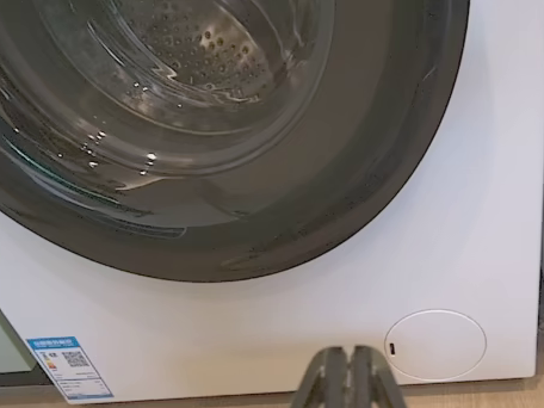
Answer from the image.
Query: Between the surface at x=277, y=48 and the surface at x=316, y=269, which is nearer the lens? Tell me briefly.
Result: The surface at x=277, y=48, I think.
Query: Estimate the distance from the camera to the surface at x=309, y=260. Answer in a sentence.
Result: The camera is 584 mm from the surface at x=309, y=260.
Query: What's the depth of the surface at x=130, y=12 in this frame? Answer in a sentence.
Result: It's 518 mm away.
Query: Could you estimate how far the surface at x=246, y=348 is from the camera? Answer in a sentence.
Result: The depth is 668 mm.
Query: Please report the distance between the lens and the surface at x=144, y=31. Tell me briefly.
Result: 524 mm, roughly.
Query: Could you work out the distance between the surface at x=130, y=12 and the surface at x=489, y=388? Tell me briefly.
Result: Roughly 546 mm.
Query: Next, the distance between the surface at x=316, y=269 and the surface at x=309, y=260. Tell me briefly.
Result: roughly 12 mm
